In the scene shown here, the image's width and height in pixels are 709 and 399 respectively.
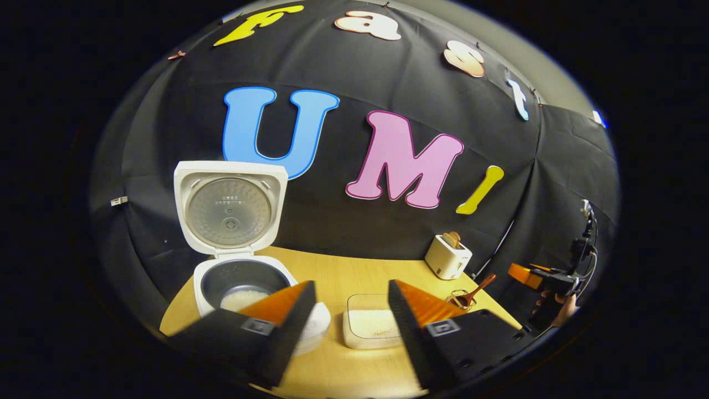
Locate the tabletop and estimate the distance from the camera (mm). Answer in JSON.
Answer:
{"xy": [354, 271], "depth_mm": 660}

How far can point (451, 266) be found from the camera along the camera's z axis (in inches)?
24.55

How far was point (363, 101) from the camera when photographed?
0.405 metres

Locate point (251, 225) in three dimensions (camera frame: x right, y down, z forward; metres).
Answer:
(-0.240, 0.054, 0.363)

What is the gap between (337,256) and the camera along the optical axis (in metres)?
0.735

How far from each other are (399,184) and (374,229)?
0.703 ft

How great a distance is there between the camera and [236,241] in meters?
0.353

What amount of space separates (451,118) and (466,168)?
212mm

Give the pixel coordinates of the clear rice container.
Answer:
(370,324)

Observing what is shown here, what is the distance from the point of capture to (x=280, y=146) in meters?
0.434

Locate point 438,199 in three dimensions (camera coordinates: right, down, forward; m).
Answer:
(0.316, -0.022, 0.609)

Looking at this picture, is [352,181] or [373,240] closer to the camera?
[352,181]

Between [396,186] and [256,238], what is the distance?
44.0 centimetres

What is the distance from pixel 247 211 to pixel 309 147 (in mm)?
250

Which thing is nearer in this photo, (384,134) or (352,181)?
(384,134)

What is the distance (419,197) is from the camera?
0.587 m

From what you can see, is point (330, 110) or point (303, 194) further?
point (303, 194)

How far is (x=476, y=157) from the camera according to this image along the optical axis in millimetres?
526

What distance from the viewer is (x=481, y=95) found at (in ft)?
1.319

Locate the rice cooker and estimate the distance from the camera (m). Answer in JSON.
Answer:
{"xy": [243, 280], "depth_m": 0.366}
